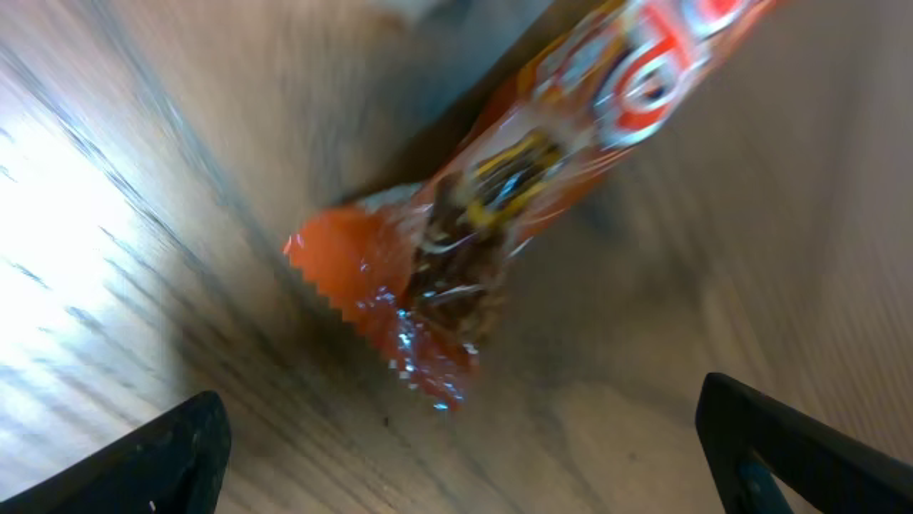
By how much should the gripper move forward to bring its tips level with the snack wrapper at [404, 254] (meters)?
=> 0.023 meters ahead.
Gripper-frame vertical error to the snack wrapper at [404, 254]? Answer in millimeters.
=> The gripper should go 28 millimeters up.
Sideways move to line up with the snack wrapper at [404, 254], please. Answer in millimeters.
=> 11 millimeters left, roughly.
